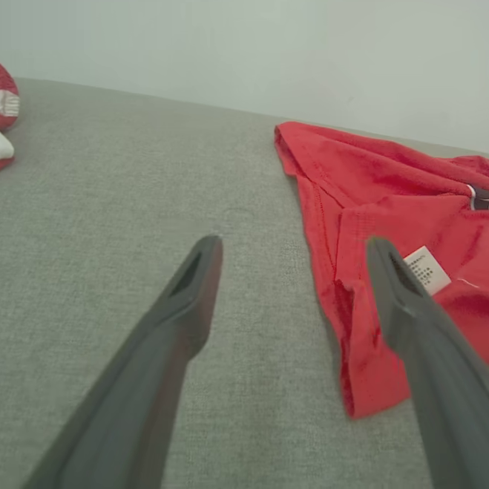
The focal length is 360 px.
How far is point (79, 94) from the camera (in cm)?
37.7
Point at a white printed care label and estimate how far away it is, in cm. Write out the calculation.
Position in the image: (440, 280)
Edges: (413, 252), (441, 289)
Apparent size = √((441 - 413)² + (289 - 252)²) = 46 px
Actual size ≈ 2.9 cm
Depth = focal length · actual size / apparent size = 360 · 2.9 / 46 = 22.7 cm
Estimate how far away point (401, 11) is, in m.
0.563
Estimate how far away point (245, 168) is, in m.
0.309
